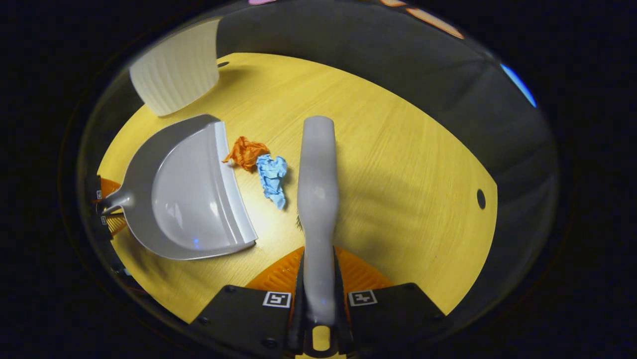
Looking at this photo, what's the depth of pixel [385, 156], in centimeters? Its depth is about 20.1 centimeters.
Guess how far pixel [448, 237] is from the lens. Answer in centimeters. About 17.5 centimeters from the camera.
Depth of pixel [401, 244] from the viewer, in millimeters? It's about 167 millimeters away.
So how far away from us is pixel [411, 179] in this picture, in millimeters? 195 millimeters, roughly.
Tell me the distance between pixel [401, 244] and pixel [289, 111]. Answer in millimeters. Around 248 millimeters.
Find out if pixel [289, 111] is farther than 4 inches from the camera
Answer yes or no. Yes.
